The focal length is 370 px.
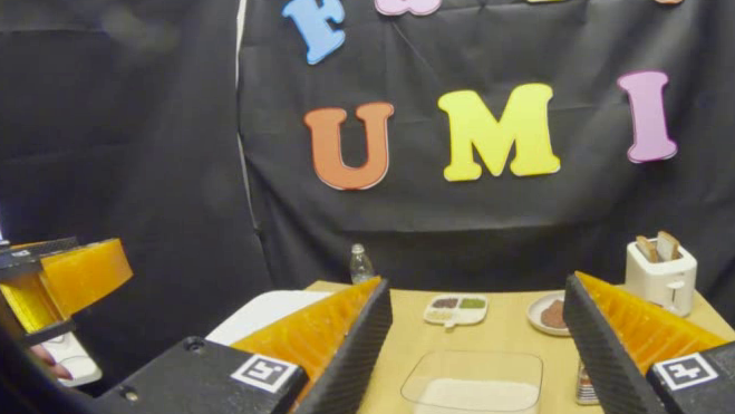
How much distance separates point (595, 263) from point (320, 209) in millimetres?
913

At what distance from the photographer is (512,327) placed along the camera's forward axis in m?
0.762

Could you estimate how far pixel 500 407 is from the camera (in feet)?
1.645

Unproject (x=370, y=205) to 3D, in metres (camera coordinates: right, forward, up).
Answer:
(0.010, 1.184, 0.003)

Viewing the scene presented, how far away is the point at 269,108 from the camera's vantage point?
4.066ft

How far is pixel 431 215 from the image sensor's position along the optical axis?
1113mm

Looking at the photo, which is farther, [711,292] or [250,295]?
[250,295]

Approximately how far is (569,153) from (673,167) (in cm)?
34.2

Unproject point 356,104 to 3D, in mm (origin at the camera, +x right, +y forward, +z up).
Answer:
(-46, 1134, 373)

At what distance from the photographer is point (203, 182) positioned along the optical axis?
1211mm

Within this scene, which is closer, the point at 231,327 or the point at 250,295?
the point at 231,327

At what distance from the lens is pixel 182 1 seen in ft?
3.425

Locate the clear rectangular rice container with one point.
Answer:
(473, 394)

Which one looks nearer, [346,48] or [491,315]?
[491,315]

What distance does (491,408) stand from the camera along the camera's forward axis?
50.4 centimetres

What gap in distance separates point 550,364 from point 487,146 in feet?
2.367

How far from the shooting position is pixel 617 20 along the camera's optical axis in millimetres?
754

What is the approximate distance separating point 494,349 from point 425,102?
2.702ft
